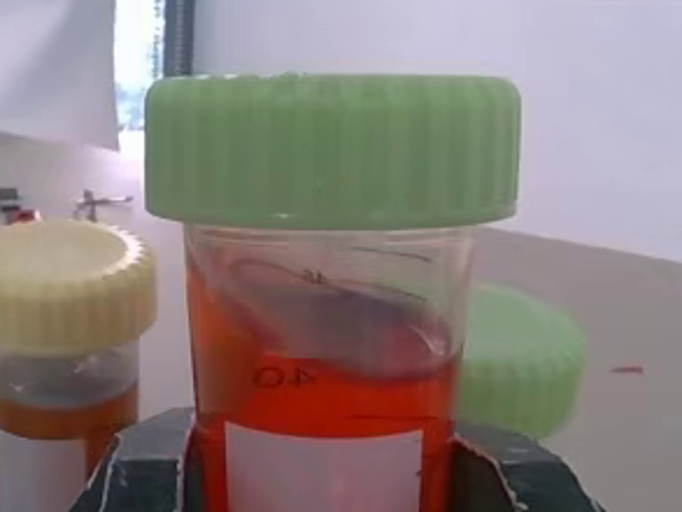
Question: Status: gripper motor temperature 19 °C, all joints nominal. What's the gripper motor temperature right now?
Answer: The gripper motor temperature is 19 °C.

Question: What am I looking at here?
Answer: A gripper is holding a clear plastic container of red-orange liquid with a green lid, while a container with a pale-yellow lid and another green lid sit in the background.

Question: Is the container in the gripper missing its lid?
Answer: No, its lid is on.

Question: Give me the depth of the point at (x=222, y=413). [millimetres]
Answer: Approximately 81 mm.

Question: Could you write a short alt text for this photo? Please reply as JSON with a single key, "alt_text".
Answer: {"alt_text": "A clear container of red-orange liquid with a ridged green lid, held between dark gripper fingers, with other lidded containers behind it."}

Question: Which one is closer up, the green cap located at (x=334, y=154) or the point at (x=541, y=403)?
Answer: The green cap located at (x=334, y=154).

